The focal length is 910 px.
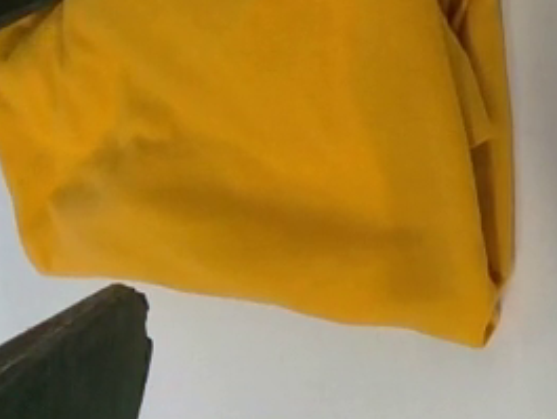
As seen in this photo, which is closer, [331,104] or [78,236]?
[331,104]

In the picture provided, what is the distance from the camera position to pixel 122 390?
142 mm

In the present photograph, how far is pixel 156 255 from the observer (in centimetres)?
33.4

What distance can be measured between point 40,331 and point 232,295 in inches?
7.41

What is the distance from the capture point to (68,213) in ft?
1.226

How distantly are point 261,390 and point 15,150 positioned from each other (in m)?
0.152

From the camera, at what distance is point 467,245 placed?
0.794 ft

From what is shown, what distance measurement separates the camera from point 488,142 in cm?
23.9

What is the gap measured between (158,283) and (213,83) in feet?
0.288

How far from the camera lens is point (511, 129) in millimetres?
235

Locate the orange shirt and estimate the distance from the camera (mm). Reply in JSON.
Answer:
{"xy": [251, 7], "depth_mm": 276}

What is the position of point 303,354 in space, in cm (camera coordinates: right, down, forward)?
(0.9, 4.9, 30.9)

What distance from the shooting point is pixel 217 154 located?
305 mm

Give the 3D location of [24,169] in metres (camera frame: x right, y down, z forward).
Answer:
(-0.104, -0.017, 0.395)

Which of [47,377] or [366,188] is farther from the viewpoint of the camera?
[366,188]

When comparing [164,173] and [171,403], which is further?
[171,403]

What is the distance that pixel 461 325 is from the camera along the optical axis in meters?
0.252

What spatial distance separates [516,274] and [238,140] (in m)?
0.102
